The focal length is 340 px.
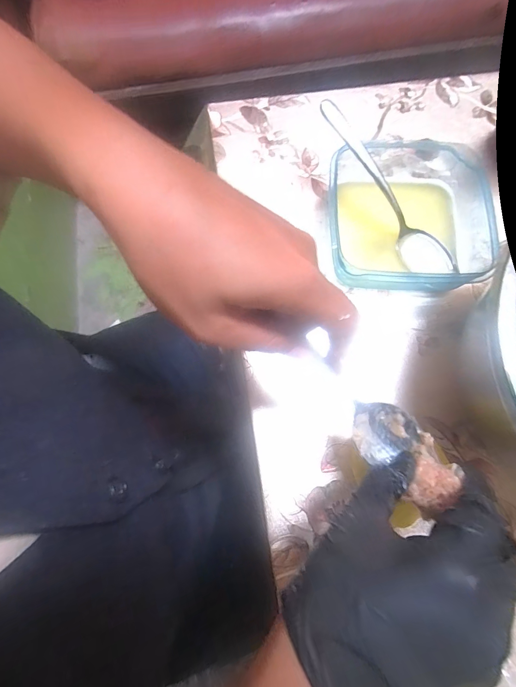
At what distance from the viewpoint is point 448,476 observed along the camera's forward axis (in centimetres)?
19.2

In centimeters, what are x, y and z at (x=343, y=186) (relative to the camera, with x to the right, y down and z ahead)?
(8.2, -15.1, 32.4)

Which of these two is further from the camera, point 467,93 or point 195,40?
point 195,40

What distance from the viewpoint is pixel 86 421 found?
0.19 metres

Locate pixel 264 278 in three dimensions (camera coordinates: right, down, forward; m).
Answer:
(0.003, -0.027, 0.140)

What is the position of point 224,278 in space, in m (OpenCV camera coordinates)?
(-0.014, -0.026, 0.136)

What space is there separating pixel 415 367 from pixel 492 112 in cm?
30.8

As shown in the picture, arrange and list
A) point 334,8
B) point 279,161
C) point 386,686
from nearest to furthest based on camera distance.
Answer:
point 386,686 → point 279,161 → point 334,8

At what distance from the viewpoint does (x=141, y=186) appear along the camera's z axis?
13.3 centimetres

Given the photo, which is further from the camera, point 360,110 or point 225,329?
point 360,110

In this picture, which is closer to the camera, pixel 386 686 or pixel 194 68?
pixel 386 686

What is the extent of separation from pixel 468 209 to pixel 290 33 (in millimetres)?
885

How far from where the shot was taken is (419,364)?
0.961 ft

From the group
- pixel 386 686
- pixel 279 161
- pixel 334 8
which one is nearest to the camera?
pixel 386 686

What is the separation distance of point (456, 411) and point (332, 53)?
1036 millimetres

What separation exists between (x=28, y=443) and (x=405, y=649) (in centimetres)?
18.5

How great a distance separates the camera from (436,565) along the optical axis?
0.462ft

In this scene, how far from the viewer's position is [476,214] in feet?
0.97

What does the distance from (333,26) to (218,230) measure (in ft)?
3.49

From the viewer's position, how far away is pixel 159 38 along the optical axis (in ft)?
2.87

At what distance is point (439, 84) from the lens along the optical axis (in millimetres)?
374

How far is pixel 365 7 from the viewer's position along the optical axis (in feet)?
2.76

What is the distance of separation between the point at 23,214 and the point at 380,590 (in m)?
1.18
